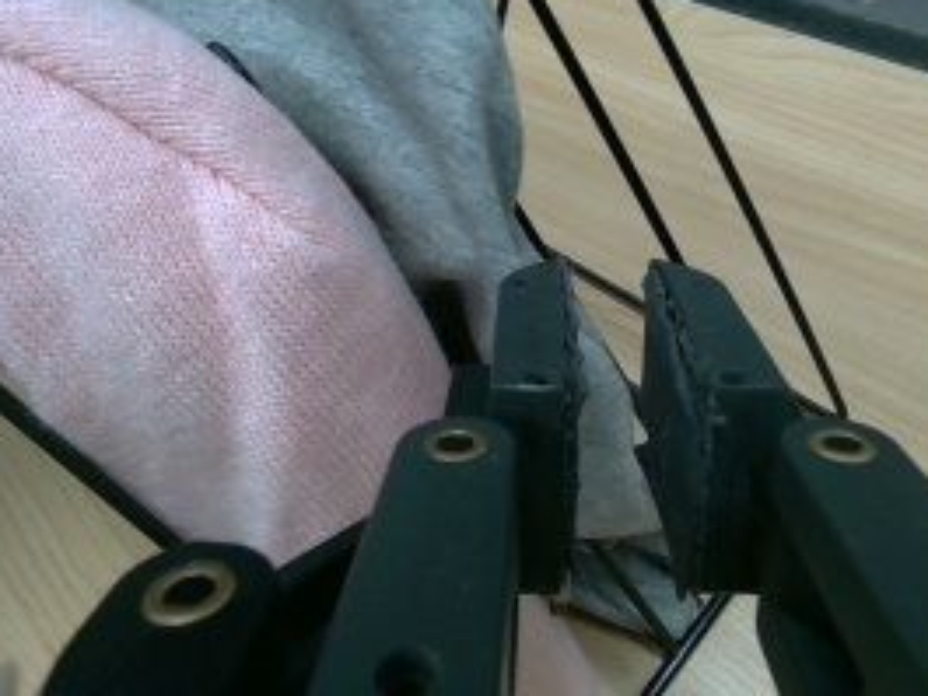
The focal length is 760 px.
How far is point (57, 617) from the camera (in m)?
0.262
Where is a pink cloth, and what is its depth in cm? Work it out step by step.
Position in the image: (50, 166)
Edge pixels: (12, 370), (217, 61)
Size in the image = √((217 − 12)² + (370 − 61)²) = 371 px
Physical size ≈ 5.7 cm
Distance from the camera = focal length × physical size / size in the image = 760 × 5.7 / 371 = 11.7 cm
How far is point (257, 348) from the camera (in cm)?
11.4
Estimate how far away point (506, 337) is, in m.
0.086
